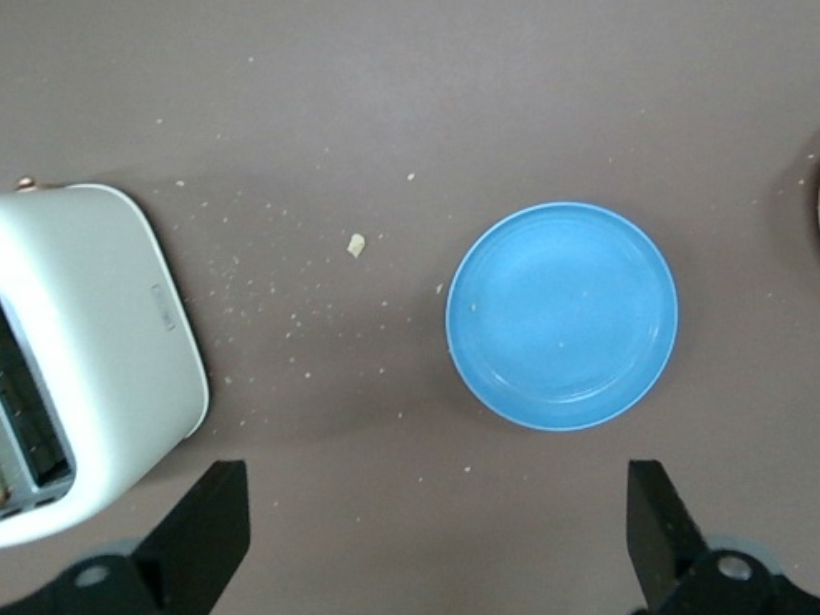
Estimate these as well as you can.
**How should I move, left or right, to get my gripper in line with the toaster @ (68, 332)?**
Left, no doubt.

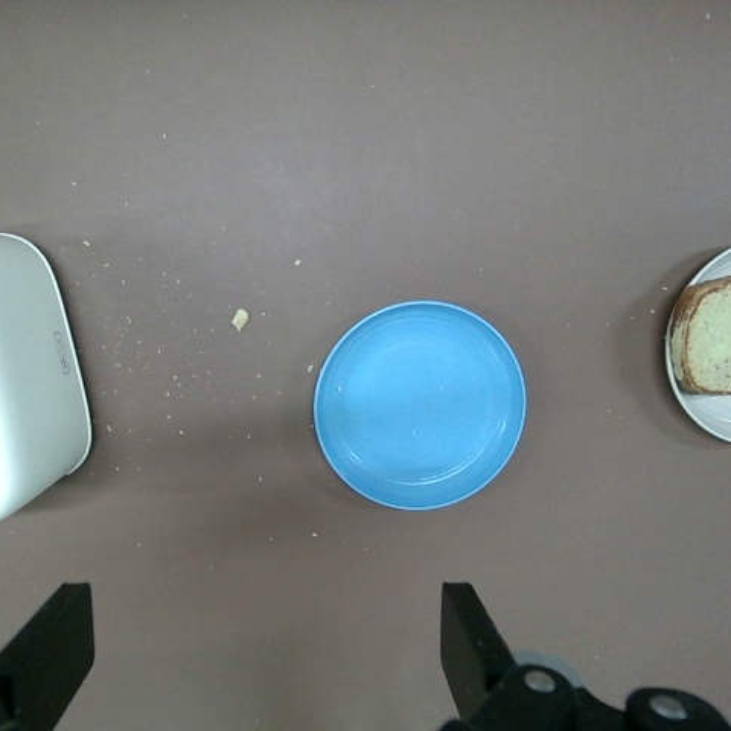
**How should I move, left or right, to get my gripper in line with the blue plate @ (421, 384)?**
Right, no doubt.

